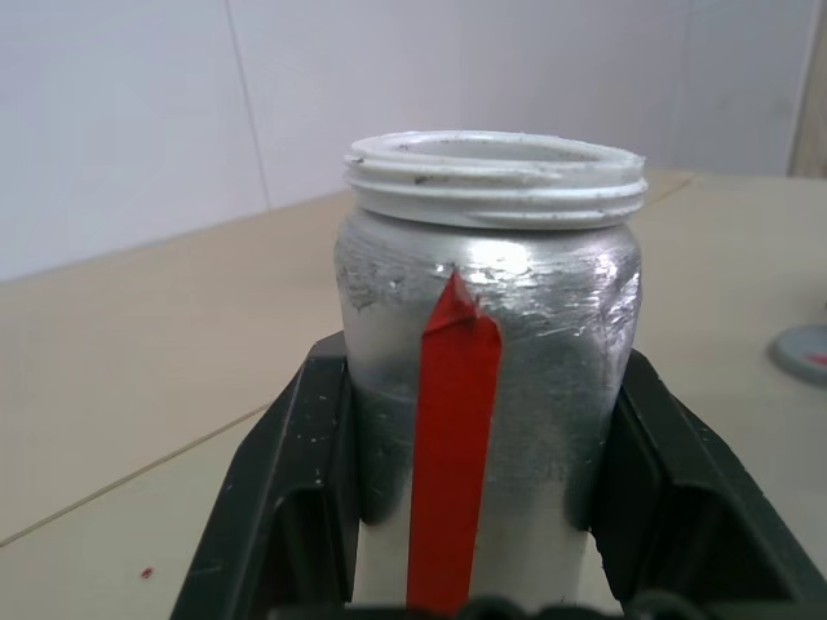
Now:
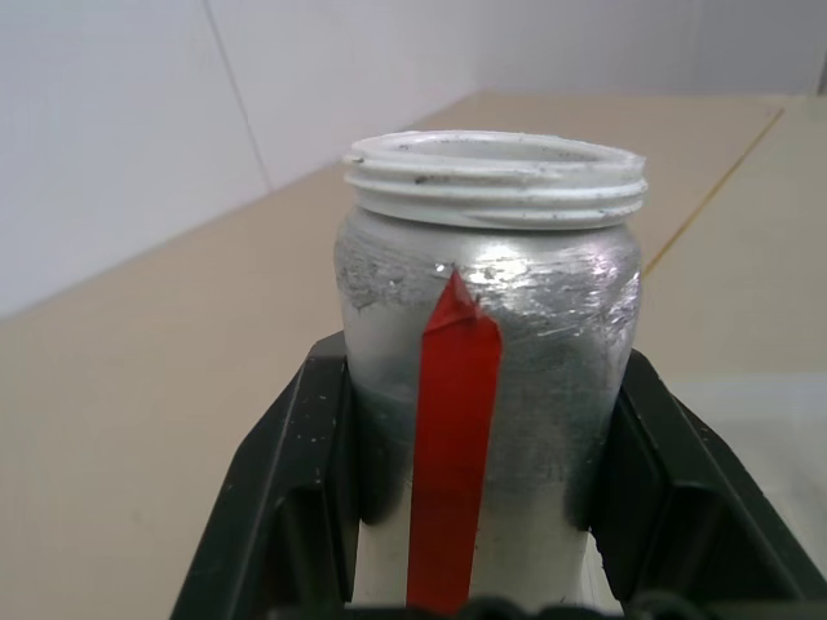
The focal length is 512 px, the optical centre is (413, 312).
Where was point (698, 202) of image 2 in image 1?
hidden
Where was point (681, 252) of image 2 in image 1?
hidden
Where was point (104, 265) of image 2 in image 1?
[104, 238]
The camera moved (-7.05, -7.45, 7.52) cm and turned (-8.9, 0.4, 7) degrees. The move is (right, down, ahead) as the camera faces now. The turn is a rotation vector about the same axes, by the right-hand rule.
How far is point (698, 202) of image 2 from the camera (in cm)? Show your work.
Match in image 1: hidden, so can't triangulate
Depth by eye ~ 35.7 cm
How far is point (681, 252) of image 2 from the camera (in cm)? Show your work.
Match in image 1: hidden, so can't triangulate
Depth by eye ~ 30.8 cm
